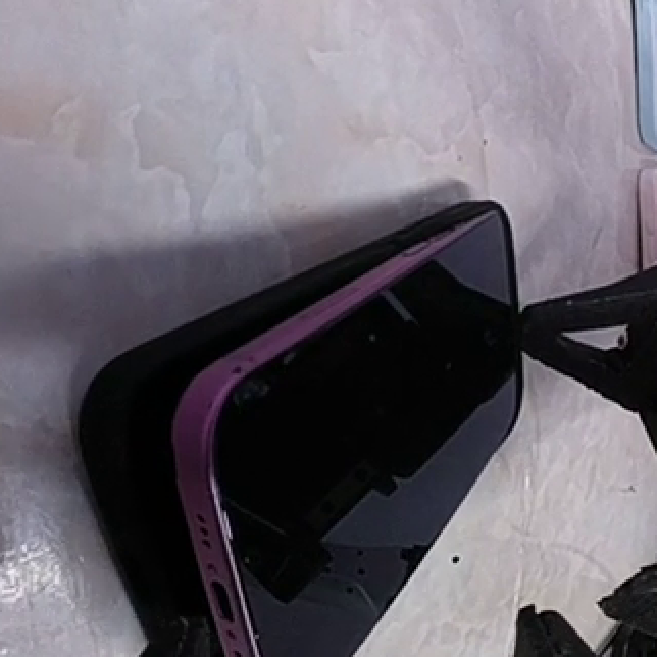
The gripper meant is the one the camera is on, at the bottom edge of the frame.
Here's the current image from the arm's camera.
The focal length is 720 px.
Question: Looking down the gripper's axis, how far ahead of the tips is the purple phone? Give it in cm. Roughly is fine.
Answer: 5 cm.

